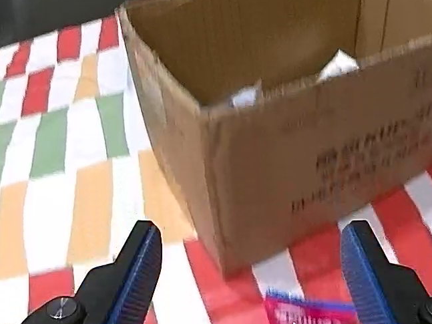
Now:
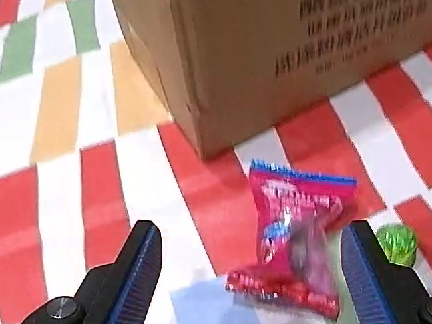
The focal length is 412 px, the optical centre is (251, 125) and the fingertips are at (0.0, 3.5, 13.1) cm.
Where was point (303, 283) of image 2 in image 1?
out of view
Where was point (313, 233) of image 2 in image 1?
out of view
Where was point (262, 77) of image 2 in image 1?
[280, 216]
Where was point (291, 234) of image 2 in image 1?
out of view
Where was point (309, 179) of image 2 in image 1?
[315, 306]
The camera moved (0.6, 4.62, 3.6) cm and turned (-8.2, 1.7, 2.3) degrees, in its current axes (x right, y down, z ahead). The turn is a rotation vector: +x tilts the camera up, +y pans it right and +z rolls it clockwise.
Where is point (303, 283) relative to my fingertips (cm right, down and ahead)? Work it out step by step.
In image 1: out of view, so can't triangulate
Depth ~ 18.8 cm
Right of the camera ~ 2.5 cm
Down from the camera ~ 7.6 cm
From the fingertips = (right, down, depth) - fingertips = (2.5, 7.6, 18.8) - (0.0, 3.5, 13.1) = (2.5, 4.1, 5.7) cm
Would the fingertips close on that exact spot? no
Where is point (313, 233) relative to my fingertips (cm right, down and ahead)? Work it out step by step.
In image 1: out of view, so can't triangulate
Depth ~ 19.4 cm
Right of the camera = (x - centre x) * depth / focal length = (313 - 251) * 19.4 / 412 = 2.9 cm
Down from the camera = (y - centre y) * depth / focal length = (233 - 125) * 19.4 / 412 = 5.1 cm
From the fingertips = (right, down, depth) - fingertips = (2.9, 5.1, 19.4) - (0.0, 3.5, 13.1) = (2.9, 1.6, 6.3) cm
Would the fingertips close on that exact spot? no
